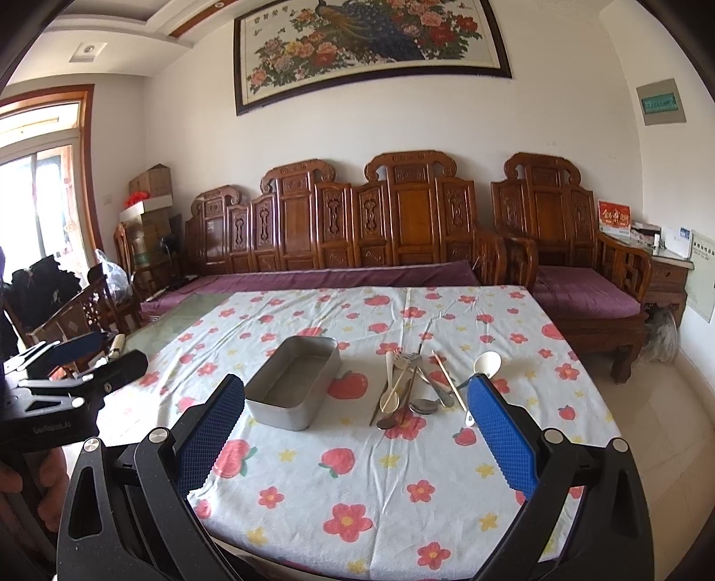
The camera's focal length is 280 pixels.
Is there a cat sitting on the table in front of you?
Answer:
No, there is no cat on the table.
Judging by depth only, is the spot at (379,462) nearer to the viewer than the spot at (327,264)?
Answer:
yes
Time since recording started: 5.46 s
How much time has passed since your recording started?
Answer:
5.46 seconds have passed since the recording started.
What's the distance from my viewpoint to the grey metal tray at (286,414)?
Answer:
382 millimetres
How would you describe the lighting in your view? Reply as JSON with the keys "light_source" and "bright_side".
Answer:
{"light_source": "daylight through a glass door or window", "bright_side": "left"}
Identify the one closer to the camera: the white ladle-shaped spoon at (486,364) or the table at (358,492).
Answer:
the table
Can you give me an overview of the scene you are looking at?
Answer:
I see a room with a table covered by a white cloth printed with red flowers and fruit, holding a metal tray and a group of spoons and other utensils. Behind it are carved wooden seats with purple cushions, and a large framed picture of a peacock and flowers hangs on the wall. Black gripper jaws with blue pads are visible in the foreground.
